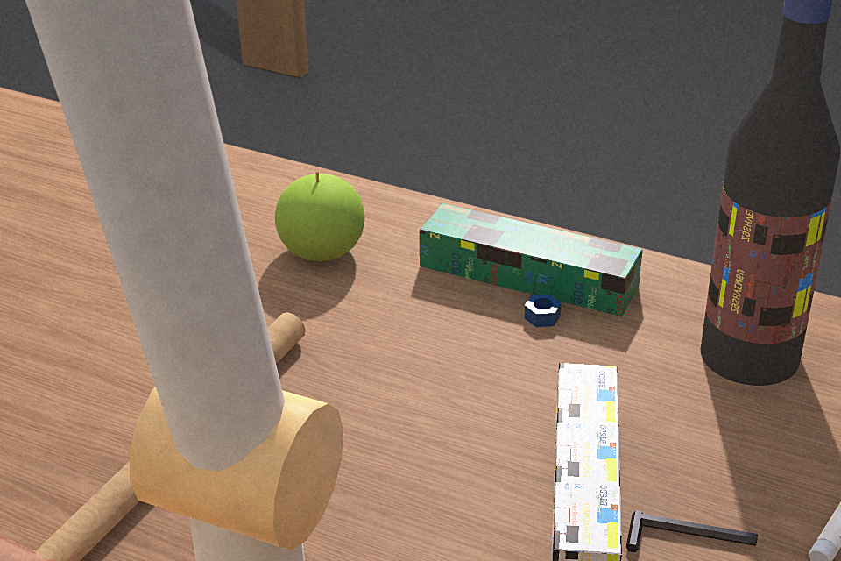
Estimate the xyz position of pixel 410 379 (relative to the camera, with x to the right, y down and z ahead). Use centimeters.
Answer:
(-0.8, 7.6, 103.5)

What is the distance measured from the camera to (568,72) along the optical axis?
352.3 centimetres

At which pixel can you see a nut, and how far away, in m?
(542, 310), 1.083 m

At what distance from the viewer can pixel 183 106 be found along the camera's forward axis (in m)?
0.518

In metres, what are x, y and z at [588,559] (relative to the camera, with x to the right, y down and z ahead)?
(0.103, 0.172, 0.838)

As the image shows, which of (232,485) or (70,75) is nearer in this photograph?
(70,75)

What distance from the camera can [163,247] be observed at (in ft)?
1.823

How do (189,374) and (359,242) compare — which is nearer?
(189,374)

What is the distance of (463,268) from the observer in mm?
1139

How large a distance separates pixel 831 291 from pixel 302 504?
2.218 meters

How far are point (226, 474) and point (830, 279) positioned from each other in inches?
90.17

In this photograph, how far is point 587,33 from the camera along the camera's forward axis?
146.17 inches

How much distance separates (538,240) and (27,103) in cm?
60.0

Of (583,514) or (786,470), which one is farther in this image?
(786,470)

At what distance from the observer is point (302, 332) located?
1062 mm

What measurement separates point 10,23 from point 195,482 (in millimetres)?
3404

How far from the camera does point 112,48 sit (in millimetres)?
487

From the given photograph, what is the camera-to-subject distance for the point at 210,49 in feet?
11.984
